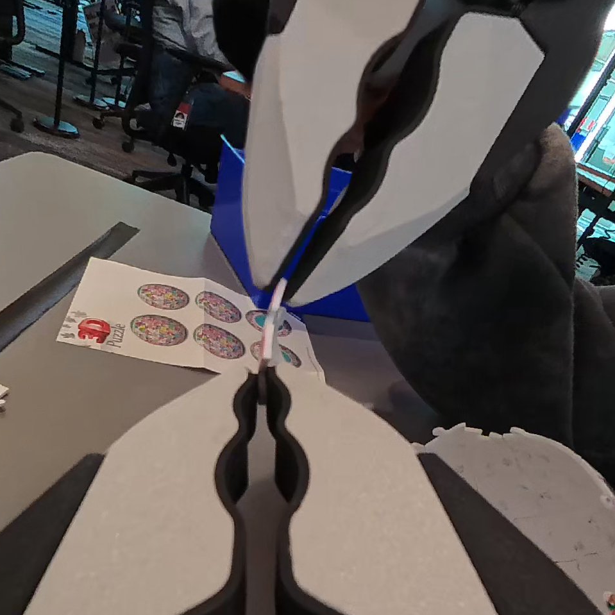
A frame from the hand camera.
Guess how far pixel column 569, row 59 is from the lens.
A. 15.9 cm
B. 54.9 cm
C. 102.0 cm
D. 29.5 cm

A.

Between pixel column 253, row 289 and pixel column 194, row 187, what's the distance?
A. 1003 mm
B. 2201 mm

B.

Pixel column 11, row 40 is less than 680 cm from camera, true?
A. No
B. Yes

B.

